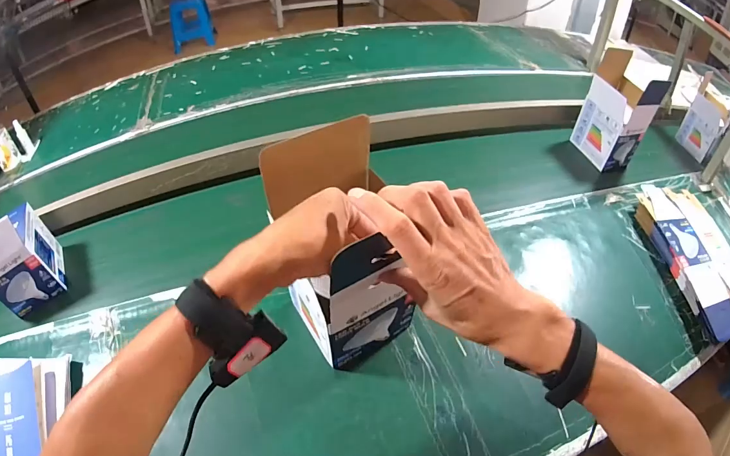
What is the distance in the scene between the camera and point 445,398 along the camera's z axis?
473 millimetres

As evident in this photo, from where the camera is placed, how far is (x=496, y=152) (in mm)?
825

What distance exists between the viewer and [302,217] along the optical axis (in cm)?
30.0

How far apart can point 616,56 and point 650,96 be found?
0.17 m

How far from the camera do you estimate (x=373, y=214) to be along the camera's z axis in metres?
0.29

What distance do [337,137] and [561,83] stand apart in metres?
1.02

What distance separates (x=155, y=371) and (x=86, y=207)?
1.918ft

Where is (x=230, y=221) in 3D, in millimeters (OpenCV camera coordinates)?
(-232, -14, 658)

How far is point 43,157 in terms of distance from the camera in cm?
82.4

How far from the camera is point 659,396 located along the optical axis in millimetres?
250

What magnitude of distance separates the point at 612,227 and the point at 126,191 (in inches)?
37.72

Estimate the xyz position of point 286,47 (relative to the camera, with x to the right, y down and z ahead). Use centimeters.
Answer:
(-23.4, -57.6, 114.5)

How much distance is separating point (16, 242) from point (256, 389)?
460mm

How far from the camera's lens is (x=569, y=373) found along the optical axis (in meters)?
0.27

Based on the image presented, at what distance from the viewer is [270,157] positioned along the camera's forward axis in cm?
36.7

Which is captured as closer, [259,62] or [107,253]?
[107,253]

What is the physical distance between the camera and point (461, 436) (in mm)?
440

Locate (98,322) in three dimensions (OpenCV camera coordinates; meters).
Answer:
(-0.428, 0.141, 0.518)

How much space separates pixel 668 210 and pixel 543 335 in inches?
26.01
